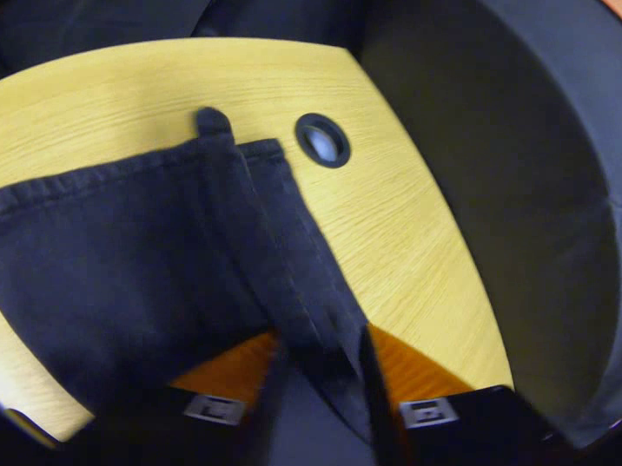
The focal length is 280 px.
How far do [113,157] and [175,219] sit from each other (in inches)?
2.15

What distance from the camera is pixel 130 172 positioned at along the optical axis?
0.114 meters

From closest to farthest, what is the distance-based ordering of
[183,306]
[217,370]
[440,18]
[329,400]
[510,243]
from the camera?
[217,370], [183,306], [329,400], [440,18], [510,243]

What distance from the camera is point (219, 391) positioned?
0.237 feet

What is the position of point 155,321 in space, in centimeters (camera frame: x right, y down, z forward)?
(-6.6, 4.3, 9.8)

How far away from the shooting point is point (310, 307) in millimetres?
148

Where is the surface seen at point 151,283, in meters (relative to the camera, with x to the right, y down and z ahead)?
(-0.069, 0.025, 0.104)

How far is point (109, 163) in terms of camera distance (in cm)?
11.0

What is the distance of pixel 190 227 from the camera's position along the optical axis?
0.126 meters

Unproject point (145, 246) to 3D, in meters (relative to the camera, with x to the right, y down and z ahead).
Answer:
(-0.076, 0.008, 0.111)

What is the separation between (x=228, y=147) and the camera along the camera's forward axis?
0.142 meters

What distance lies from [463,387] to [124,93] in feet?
0.778

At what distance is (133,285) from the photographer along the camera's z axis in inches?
3.88

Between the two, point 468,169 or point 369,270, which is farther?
point 468,169

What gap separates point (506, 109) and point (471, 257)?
194 mm

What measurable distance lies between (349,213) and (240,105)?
4.63 inches

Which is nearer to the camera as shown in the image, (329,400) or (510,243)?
(329,400)

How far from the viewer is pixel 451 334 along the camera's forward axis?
0.732 ft

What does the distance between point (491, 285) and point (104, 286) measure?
0.354 m

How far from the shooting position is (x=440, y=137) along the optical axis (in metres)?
0.245

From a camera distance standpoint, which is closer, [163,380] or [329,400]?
[163,380]

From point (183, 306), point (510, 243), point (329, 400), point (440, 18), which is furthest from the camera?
point (510, 243)

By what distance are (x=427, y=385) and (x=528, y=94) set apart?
23.1 centimetres
